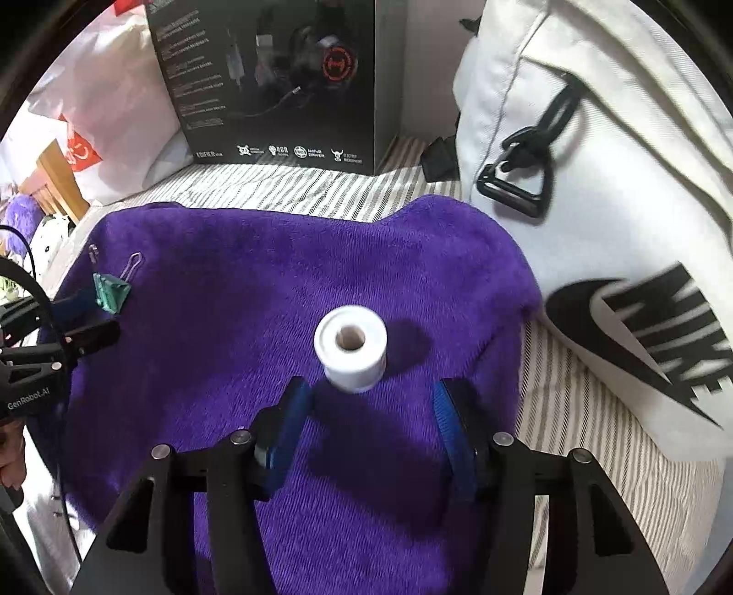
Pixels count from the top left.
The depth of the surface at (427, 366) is 13cm.
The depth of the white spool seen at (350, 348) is 12cm.
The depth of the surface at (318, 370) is 13cm.
